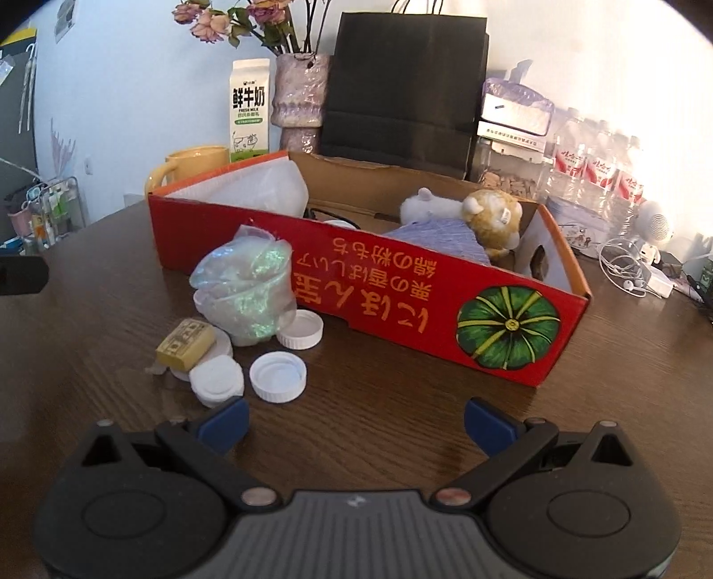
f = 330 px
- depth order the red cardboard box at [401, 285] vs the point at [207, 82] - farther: The point at [207, 82].
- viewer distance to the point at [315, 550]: 4.2 cm.
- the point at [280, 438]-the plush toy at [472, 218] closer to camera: The point at [280, 438].
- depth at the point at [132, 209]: 40.3 cm.
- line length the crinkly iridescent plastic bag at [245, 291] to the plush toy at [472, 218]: 19.4 cm.
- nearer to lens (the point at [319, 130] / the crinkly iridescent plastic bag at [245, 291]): The crinkly iridescent plastic bag at [245, 291].
